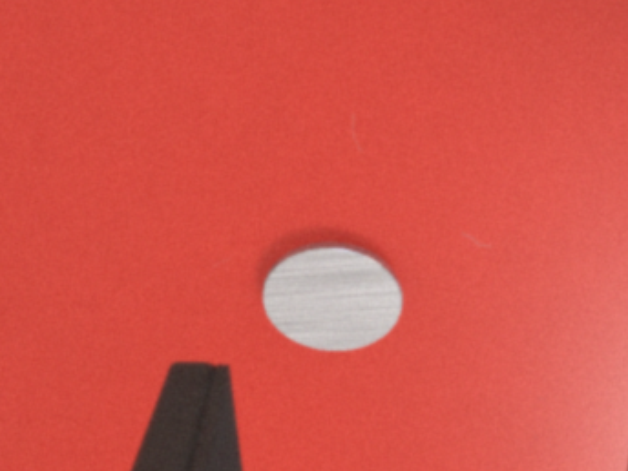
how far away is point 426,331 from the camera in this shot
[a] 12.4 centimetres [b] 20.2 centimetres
[b]
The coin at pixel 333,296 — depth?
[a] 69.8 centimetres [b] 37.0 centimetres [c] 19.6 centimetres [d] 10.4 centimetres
[c]
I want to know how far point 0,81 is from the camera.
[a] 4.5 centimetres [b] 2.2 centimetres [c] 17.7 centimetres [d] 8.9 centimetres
[c]
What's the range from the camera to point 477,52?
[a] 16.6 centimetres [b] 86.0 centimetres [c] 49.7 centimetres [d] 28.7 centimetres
[a]
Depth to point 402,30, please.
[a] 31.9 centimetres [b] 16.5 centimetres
[b]
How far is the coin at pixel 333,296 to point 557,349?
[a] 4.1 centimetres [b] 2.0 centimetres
[a]
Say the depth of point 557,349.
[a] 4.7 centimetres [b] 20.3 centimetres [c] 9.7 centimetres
[b]
